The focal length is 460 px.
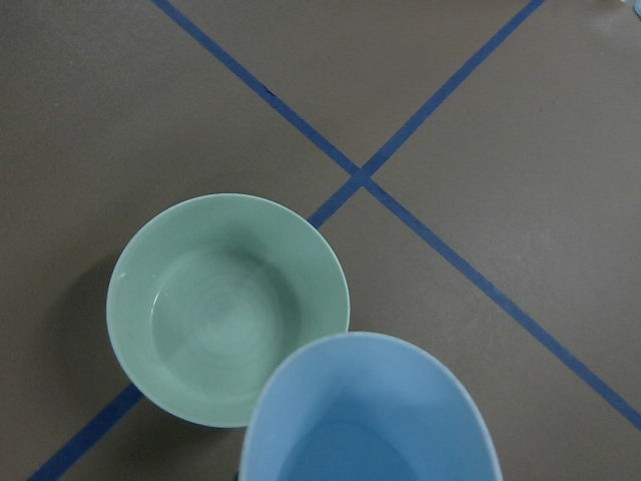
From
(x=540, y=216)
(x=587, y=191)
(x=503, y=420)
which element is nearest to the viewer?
(x=503, y=420)

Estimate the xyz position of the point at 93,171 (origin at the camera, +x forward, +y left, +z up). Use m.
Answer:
(0.288, 0.142, 0.042)

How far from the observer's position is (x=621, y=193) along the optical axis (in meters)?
0.394

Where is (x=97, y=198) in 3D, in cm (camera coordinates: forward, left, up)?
(28.2, 13.6, 2.4)

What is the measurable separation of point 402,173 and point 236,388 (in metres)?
0.192

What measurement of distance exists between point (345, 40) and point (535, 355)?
0.284 metres

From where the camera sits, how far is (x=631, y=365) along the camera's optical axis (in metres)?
0.329

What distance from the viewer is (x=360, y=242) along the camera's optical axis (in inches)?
12.39

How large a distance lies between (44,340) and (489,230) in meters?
0.296

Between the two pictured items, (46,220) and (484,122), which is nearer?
(46,220)

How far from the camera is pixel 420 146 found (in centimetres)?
36.0

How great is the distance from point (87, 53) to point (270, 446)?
300 millimetres

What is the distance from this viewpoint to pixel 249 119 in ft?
1.088

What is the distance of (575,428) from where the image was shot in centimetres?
29.9

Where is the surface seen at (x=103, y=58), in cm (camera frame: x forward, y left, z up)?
(32.2, 15.2, 12.6)

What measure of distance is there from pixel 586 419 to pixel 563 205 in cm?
16.2

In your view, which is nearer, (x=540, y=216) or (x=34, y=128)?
(x=34, y=128)

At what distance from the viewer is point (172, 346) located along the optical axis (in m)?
0.254

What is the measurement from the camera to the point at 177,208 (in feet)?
0.795

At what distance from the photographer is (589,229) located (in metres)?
0.369

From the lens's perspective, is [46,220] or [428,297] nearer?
[46,220]

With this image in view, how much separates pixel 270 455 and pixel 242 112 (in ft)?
0.815

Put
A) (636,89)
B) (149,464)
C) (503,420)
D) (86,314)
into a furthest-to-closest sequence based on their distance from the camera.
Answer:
(636,89), (503,420), (86,314), (149,464)
